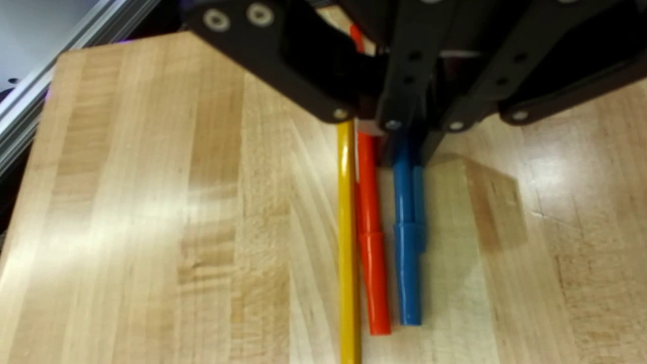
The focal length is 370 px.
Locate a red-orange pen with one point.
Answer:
[374,273]

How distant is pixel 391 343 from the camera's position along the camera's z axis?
0.128 metres

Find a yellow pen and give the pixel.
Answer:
(349, 243)

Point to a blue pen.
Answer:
(408, 283)
